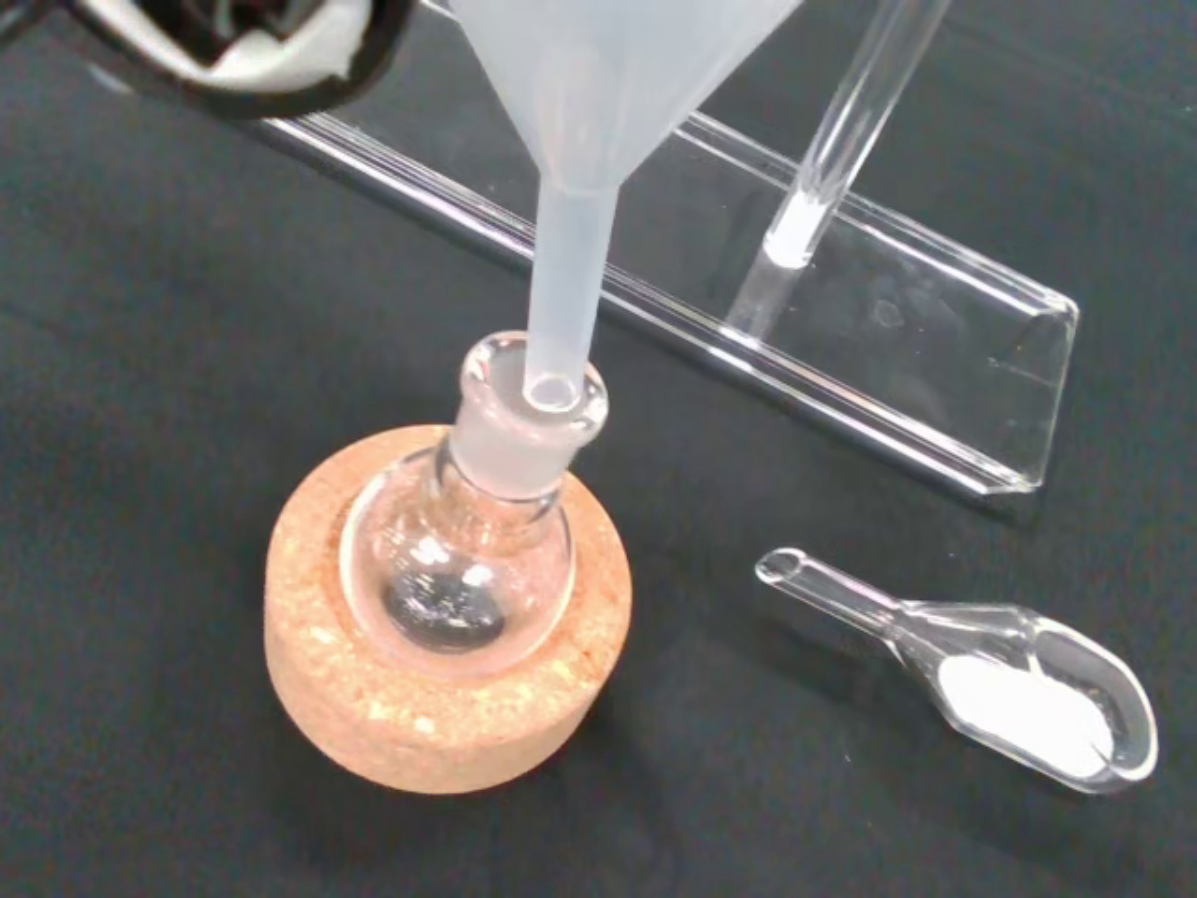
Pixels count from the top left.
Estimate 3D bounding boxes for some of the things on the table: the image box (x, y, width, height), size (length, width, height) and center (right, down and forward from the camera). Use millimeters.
glass weighing scoop: [756, 548, 402, 245], [105, 28, 29], [89, 53, 284] mm

